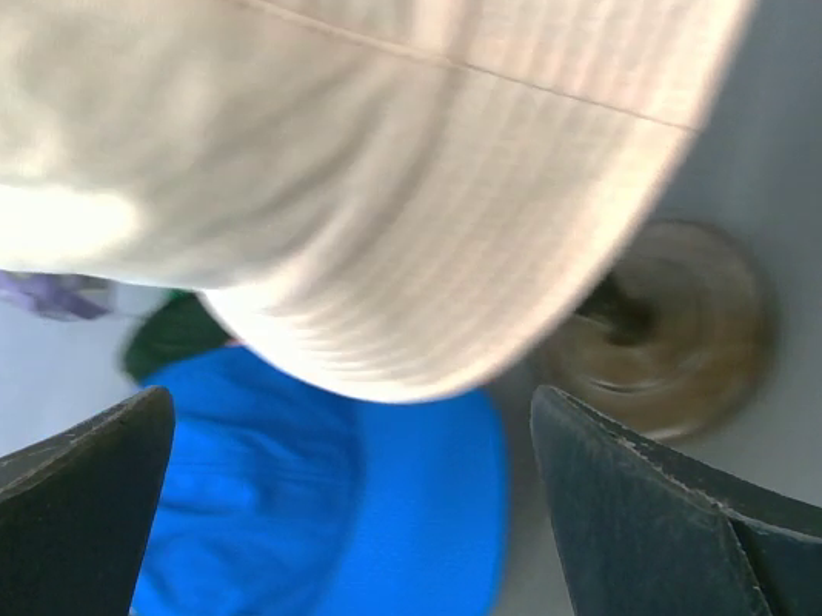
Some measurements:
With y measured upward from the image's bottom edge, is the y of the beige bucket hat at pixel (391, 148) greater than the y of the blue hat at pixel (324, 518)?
Yes
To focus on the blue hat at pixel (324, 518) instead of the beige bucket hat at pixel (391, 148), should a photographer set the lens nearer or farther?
Farther
